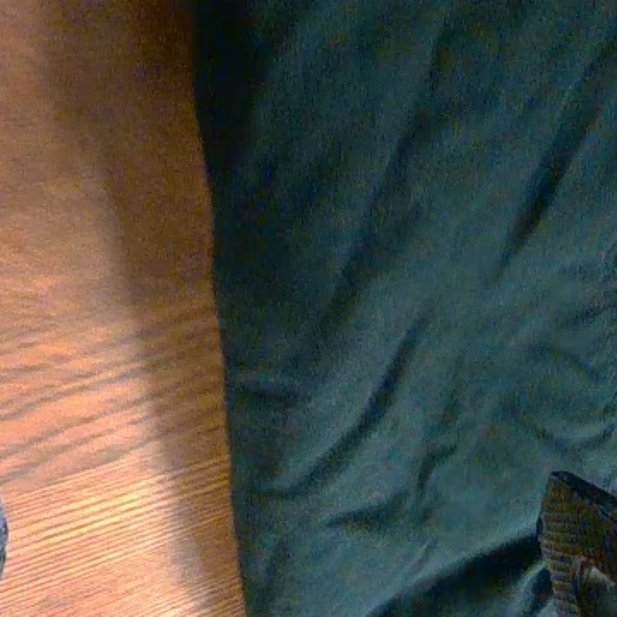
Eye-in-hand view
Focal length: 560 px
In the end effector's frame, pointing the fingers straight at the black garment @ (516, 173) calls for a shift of 7.7 cm right and 3.4 cm up.
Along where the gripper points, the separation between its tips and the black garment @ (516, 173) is 10.6 cm.
